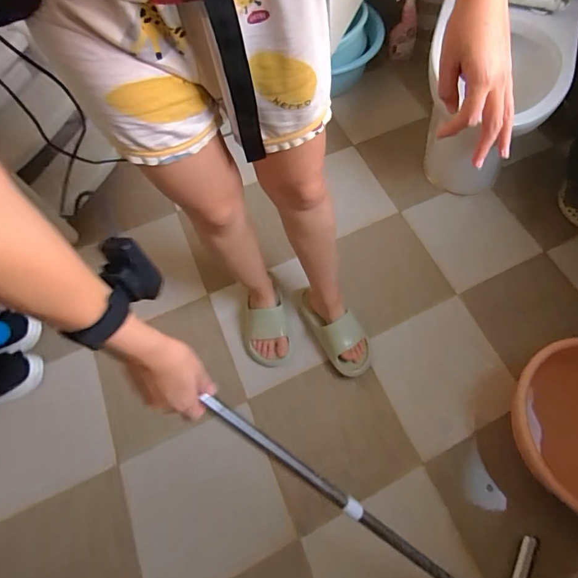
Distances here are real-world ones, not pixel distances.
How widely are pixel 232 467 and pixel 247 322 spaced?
322 mm

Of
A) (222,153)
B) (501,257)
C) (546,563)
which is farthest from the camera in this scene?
(501,257)

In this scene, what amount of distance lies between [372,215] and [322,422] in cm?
58.2

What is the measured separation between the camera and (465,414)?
3.177 ft

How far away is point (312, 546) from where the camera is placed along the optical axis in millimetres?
909

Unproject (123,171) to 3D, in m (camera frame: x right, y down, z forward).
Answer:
(-0.471, -0.350, 1.258)

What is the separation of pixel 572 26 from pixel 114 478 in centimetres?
154.9

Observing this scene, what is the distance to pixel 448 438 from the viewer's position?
953mm

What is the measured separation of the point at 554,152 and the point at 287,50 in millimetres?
1007

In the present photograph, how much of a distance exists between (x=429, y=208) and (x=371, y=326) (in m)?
0.50

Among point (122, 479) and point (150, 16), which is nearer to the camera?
point (150, 16)

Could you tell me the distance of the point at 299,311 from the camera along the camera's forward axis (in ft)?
3.64

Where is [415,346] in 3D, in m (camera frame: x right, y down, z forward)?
(0.328, 0.140, 1.058)

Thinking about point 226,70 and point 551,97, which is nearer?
point 226,70

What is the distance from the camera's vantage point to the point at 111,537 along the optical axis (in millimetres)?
982

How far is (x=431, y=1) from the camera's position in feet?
4.10

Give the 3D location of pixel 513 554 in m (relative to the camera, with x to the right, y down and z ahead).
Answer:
(0.460, 0.530, 0.865)

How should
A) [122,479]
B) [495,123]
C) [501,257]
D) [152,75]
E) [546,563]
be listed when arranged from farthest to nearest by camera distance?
1. [501,257]
2. [122,479]
3. [546,563]
4. [152,75]
5. [495,123]

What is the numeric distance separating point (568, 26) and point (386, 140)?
60.2 cm

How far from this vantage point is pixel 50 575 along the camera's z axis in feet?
3.16

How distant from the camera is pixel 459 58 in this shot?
35.7cm

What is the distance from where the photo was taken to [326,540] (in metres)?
0.92

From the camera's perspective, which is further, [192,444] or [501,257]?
[501,257]
